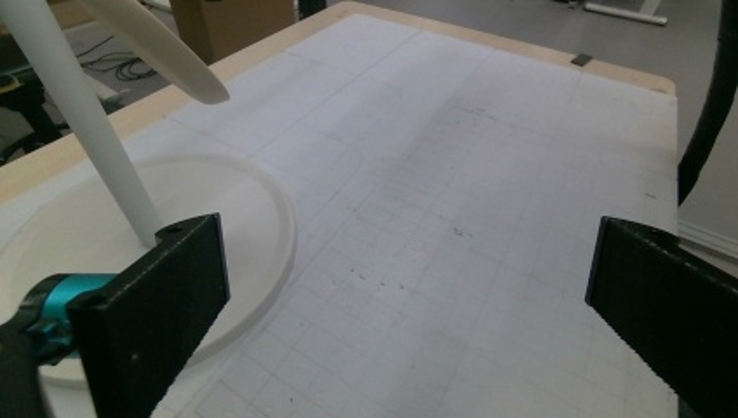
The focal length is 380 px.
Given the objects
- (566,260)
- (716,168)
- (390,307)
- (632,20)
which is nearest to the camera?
(390,307)

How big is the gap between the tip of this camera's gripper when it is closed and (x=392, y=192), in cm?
23.3

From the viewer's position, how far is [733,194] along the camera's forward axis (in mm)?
1280

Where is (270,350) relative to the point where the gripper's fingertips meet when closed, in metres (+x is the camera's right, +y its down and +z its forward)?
(-0.072, 0.083, 0.126)

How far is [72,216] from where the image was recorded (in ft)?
0.976

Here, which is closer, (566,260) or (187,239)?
(187,239)

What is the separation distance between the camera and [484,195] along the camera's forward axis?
347 mm

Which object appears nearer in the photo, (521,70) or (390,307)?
(390,307)

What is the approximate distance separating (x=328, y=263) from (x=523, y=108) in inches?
12.62

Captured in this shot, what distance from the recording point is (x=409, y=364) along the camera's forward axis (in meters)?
0.238

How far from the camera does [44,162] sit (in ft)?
1.207

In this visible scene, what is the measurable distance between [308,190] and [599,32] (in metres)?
2.688

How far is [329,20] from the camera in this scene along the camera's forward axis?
64.5 cm

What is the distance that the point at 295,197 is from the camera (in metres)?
0.335

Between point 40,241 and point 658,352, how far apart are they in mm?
366

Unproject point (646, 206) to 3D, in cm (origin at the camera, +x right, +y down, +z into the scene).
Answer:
(25.7, -0.3, 34.7)

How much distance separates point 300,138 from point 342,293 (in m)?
0.191

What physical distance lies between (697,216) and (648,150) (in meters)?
1.095

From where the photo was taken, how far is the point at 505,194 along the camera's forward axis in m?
0.350

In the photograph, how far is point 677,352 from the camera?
2.49 inches

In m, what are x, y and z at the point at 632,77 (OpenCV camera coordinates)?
(0.390, -0.195, 0.554)

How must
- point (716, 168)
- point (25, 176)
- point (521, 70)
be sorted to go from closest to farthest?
point (25, 176), point (521, 70), point (716, 168)

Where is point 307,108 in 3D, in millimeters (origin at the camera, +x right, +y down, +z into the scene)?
(-71, -116, 436)

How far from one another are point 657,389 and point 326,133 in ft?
1.124

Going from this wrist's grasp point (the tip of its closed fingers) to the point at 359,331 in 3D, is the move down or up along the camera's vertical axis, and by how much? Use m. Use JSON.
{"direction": "down", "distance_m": 0.074}

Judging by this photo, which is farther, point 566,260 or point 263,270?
point 566,260

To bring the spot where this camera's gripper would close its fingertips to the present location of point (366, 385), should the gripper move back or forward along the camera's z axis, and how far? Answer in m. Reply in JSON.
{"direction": "forward", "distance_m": 0.114}
